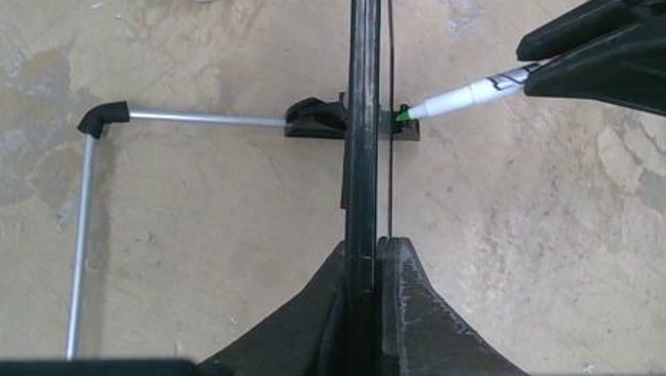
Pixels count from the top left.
the spot at [346, 324] vs the spot at [159, 110] nearer	the spot at [346, 324]
less depth (the spot at [23, 231] vs the spot at [400, 347])	the spot at [400, 347]
lens-to-spot at [198, 156] distance	334 mm
the spot at [561, 257] depth estimate	360 mm
depth of the spot at [600, 162]	375 mm
point-to-point distance the spot at [198, 156]–the spot at [400, 347]	266 mm
